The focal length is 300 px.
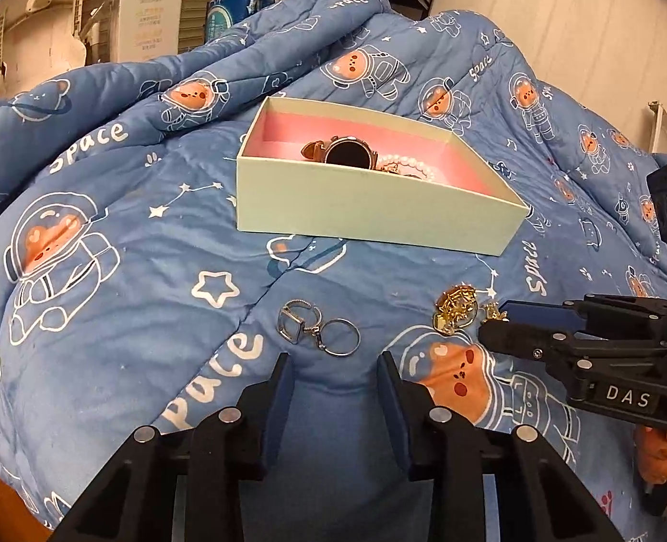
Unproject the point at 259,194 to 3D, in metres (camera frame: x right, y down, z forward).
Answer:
(-0.041, -0.043, 0.155)

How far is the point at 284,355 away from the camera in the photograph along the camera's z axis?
0.112 meters

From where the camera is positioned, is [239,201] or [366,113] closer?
[239,201]

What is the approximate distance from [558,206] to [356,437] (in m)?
0.447

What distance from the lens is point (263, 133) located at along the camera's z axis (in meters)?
0.253

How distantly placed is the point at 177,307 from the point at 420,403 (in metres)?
0.108

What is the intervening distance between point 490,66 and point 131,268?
21.79 inches

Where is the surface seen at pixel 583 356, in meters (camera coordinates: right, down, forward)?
(0.109, 0.035, 0.089)

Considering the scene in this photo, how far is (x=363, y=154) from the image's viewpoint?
8.56 inches

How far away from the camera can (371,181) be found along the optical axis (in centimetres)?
15.6

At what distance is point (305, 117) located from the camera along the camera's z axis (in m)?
0.258

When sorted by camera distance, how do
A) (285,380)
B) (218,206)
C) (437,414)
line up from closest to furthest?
(437,414)
(285,380)
(218,206)

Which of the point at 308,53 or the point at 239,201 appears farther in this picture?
the point at 308,53

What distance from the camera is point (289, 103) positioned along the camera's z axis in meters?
0.246

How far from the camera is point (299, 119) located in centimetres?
25.9

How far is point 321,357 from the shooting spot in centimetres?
12.3

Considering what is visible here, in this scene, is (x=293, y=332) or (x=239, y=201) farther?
(x=239, y=201)

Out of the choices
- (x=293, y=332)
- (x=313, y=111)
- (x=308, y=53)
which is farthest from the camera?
(x=308, y=53)

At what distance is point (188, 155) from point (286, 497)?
24.7 centimetres

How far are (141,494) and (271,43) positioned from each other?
389 mm

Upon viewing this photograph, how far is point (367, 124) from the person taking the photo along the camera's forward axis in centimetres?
26.9

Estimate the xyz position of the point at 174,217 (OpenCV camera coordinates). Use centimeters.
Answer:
(-9.6, -3.3, 15.7)

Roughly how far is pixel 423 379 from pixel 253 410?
0.077m
